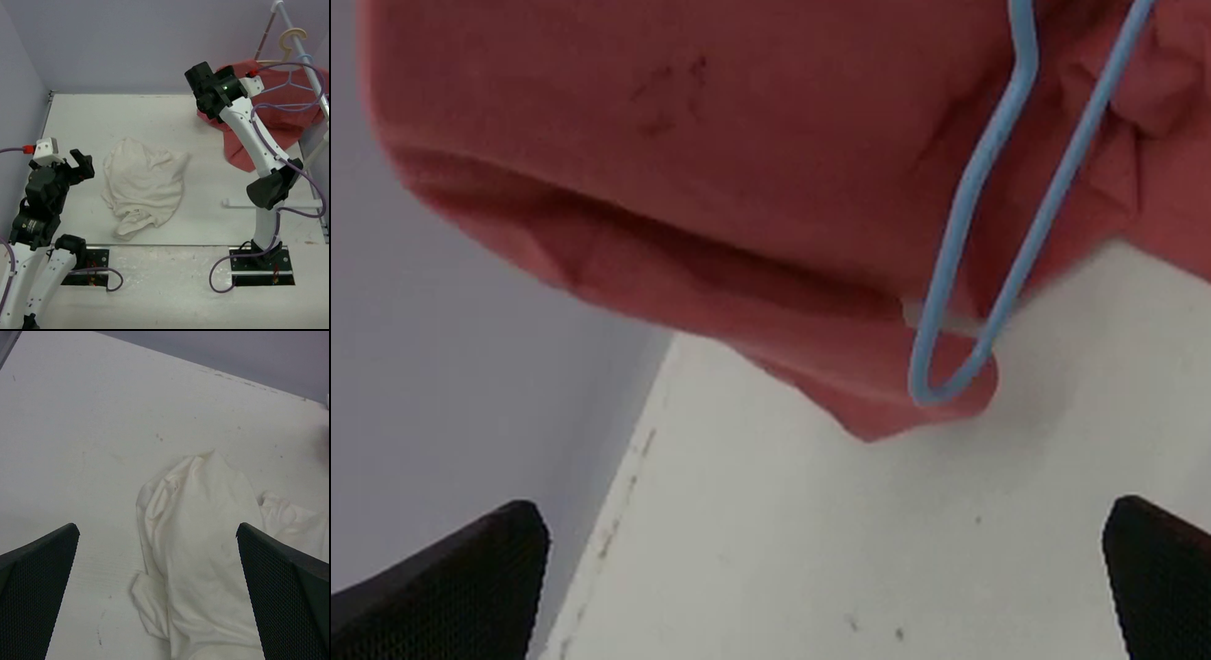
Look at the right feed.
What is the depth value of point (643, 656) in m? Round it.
0.57 m
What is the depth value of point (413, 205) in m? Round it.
0.46 m
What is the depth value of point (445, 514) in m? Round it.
0.55 m
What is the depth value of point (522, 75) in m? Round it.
0.23 m
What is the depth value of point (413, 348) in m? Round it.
0.49 m
